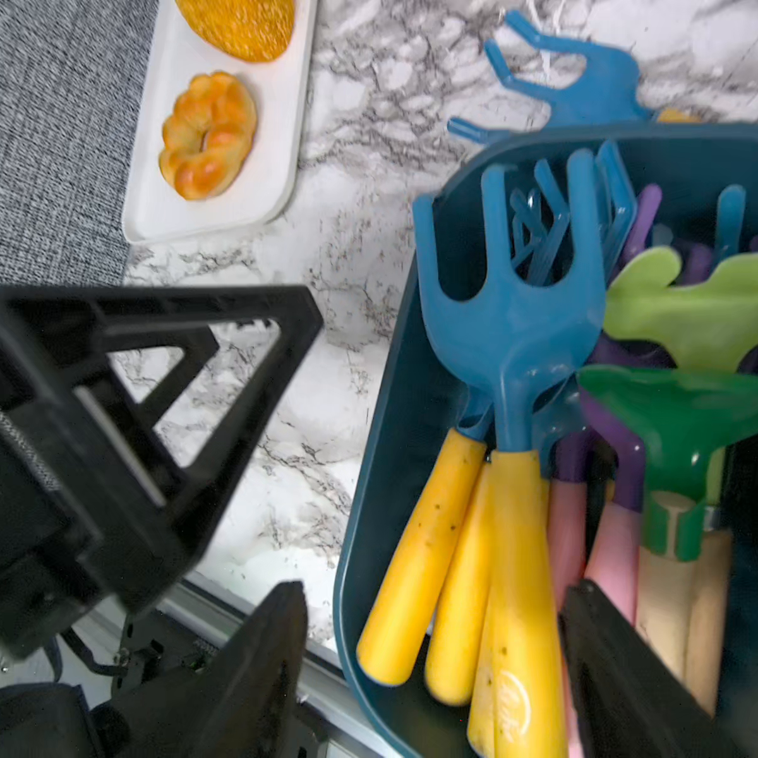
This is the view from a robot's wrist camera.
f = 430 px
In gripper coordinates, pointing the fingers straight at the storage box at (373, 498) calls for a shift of 2.8 cm left and 4.8 cm down.
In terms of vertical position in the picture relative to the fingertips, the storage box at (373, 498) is further up.
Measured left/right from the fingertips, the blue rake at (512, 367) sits 2.8 cm right.
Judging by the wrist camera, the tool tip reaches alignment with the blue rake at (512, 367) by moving up.
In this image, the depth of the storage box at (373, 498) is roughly 19.4 cm.
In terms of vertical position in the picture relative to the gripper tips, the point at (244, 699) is further down.
